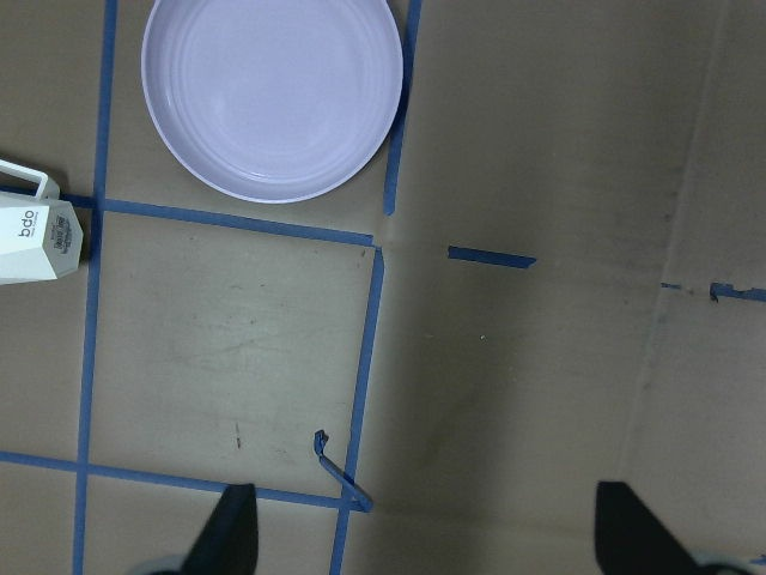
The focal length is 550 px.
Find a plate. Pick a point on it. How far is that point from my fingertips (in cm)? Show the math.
Where the fingertips would meet: pixel (429, 488), depth ≈ 16.0 cm
Plate: pixel (272, 95), depth ≈ 44.4 cm
Forward = object depth − fingertip depth = 44.4 − 16.0 = 28.4 cm
Right of the fingertips ≈ -10.5 cm
Down from the fingertips ≈ -21.2 cm
Distance = √(forward² + right² + down²) = √(28.4² + (-10.5)² + (-21.2)²) = 37.0 cm
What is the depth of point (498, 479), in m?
0.498
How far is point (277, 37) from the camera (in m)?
0.437
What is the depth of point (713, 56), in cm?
43.9
